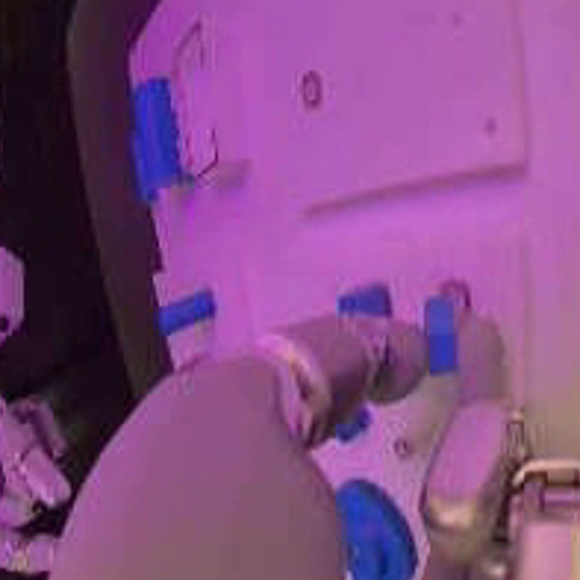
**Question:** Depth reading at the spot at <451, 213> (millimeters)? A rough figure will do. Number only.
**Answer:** 132

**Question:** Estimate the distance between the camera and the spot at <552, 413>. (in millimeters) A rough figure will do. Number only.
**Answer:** 111

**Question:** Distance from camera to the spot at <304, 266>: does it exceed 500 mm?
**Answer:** Nope.

